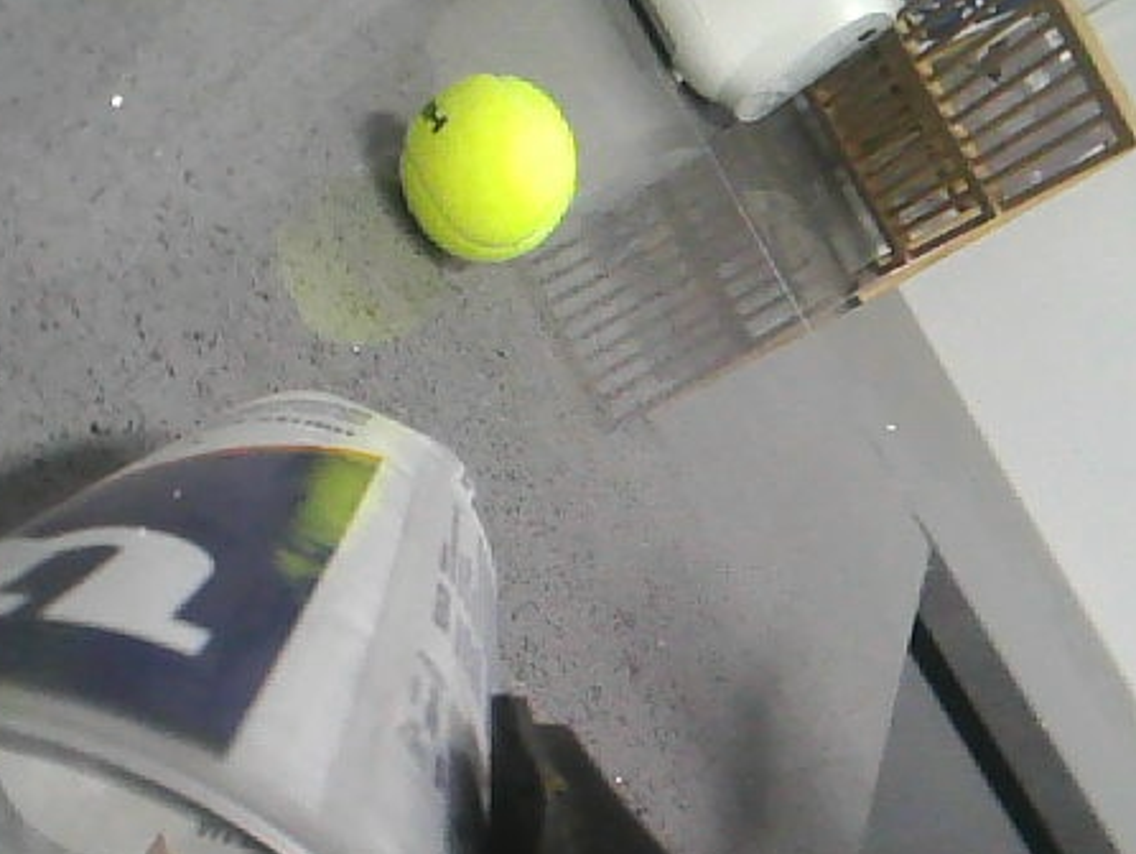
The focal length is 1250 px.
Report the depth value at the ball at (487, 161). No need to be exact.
~444 mm
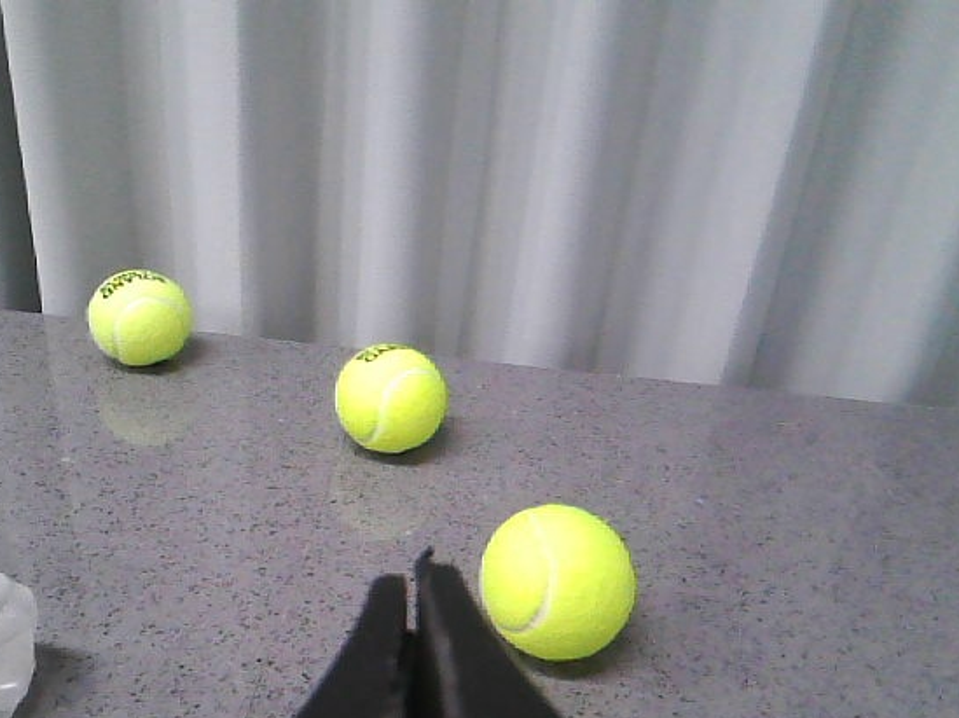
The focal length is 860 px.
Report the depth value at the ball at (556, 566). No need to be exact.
~355 mm
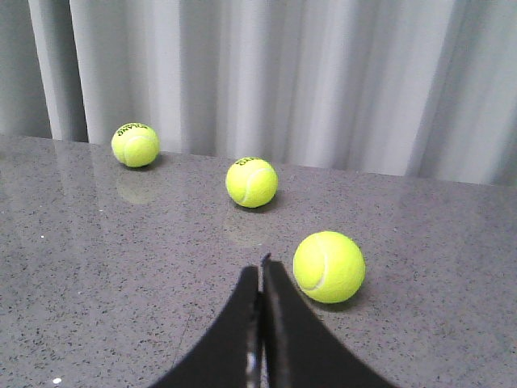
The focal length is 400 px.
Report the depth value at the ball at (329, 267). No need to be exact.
~353 mm
